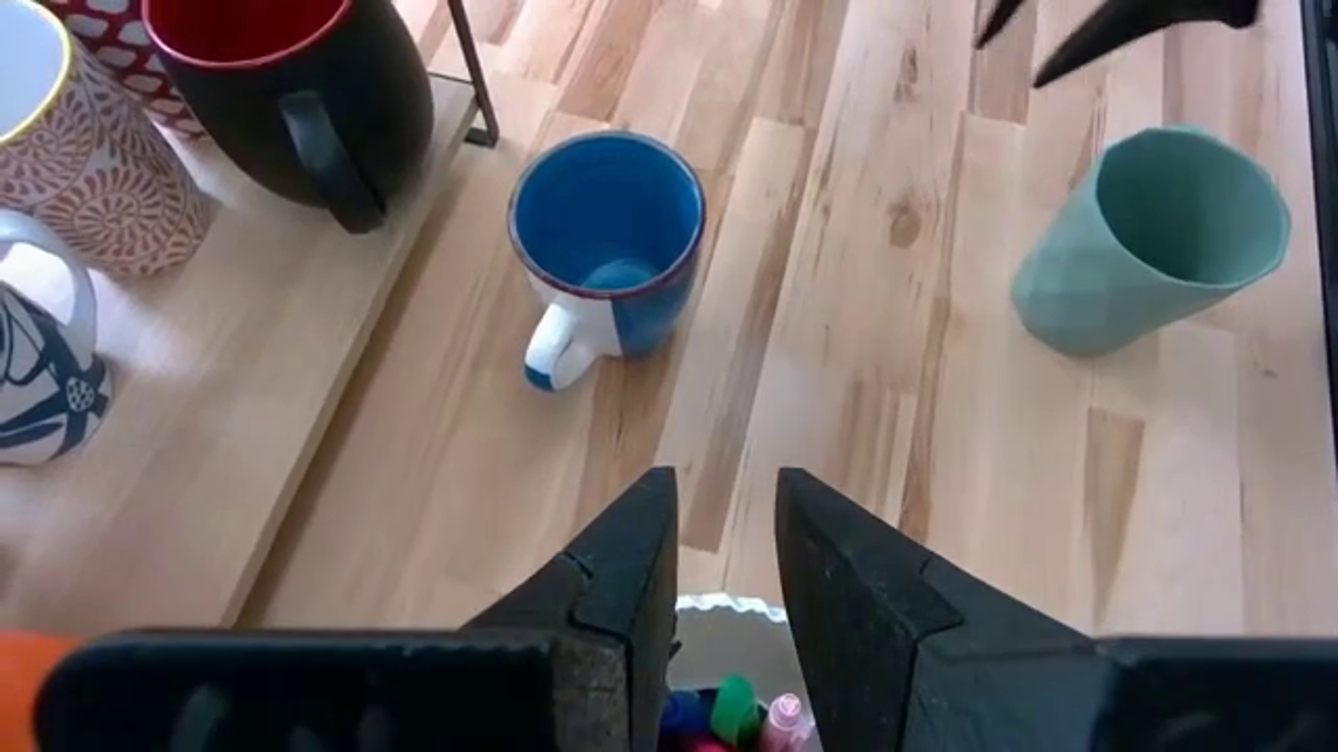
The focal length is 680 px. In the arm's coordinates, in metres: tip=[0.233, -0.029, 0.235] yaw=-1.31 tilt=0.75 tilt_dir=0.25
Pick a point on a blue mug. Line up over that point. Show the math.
Blue mug: pixel (607, 220)
Where the gripper would land: (692, 615)
Error right in the picture ≈ -0.045 m
Error up in the picture ≈ 0.193 m
Picture right, in the arm's axes = (cos(yaw), sin(yaw)) = (cos(-1.31), sin(-1.31)) = (0.258, -0.966)
Picture up, in the arm's axes = (-sin(yaw), cos(yaw)) = (0.966, 0.258)
Move = error right · picture right + error up · picture up = -0.045 · (0.258, -0.966) + 0.193 · (0.966, 0.258) = (0.175, 0.093) m
New position = tip + move = (0.233, -0.029) + (0.175, 0.093) = (0.408, 0.064) m
Length of the move = √(0.175² + 0.093²) = 0.198 m
Lined up before moving (within 0.02 m)? 0.198 ≥ 0.02, so no
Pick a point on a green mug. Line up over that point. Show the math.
Green mug: pixel (1167, 230)
Where the gripper would land: (692, 615)
Error right in the picture ≈ 0.256 m
Error up in the picture ≈ 0.192 m
Picture right, in the arm's axes = (cos(yaw), sin(yaw)) = (cos(-1.31), sin(-1.31)) = (0.258, -0.966)
Picture up, in the arm's axes = (-sin(yaw), cos(yaw)) = (0.966, 0.258)
Move = error right · picture right + error up · picture up = 0.256 · (0.258, -0.966) + 0.192 · (0.966, 0.258) = (0.252, -0.198) m
New position = tip + move = (0.233, -0.029) + (0.252, -0.198) = (0.485, -0.227) m
Length of the move = √(0.252² + (-0.198)²) = 0.320 m
Lined up before moving (within 0.02 m)? 0.320 ≥ 0.02, so no
